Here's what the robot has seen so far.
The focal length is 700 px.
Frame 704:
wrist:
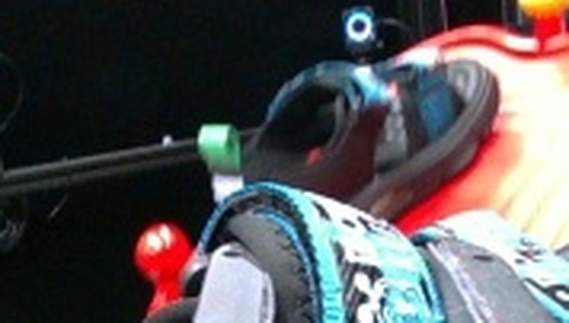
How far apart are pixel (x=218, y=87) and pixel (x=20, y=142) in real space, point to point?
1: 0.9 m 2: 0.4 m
2

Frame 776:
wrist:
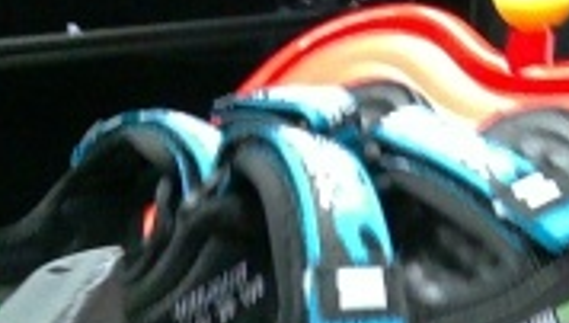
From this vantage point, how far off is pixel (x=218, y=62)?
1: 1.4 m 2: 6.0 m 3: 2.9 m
1

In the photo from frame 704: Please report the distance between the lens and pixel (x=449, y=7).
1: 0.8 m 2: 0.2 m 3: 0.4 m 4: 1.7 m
4

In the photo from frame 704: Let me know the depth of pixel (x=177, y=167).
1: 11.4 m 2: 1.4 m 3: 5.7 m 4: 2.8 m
2

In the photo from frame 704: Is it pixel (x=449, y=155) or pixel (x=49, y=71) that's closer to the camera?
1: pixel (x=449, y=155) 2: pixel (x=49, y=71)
1

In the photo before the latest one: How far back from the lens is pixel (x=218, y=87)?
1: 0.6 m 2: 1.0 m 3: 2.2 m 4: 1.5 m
4

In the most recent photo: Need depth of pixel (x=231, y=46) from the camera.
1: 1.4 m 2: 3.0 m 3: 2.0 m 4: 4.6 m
1

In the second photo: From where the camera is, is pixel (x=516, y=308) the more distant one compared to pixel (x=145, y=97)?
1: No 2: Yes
1

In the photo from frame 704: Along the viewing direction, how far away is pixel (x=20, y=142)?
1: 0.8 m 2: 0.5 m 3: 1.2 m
3

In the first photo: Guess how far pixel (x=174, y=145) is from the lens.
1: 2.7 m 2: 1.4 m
2

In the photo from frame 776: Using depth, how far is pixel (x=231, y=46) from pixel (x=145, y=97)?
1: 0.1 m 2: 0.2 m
2

